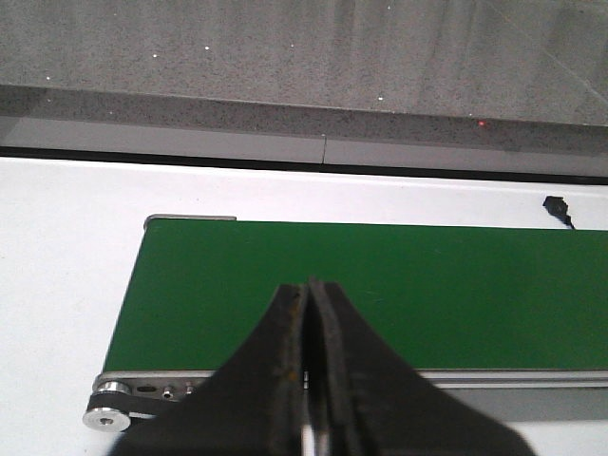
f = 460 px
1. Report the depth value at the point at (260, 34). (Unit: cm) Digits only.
71.9
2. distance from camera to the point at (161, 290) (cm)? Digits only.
35.2
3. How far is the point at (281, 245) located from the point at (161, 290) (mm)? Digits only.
105
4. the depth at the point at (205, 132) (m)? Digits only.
0.571
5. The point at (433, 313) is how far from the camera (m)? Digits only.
0.358
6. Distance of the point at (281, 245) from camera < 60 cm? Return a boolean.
true
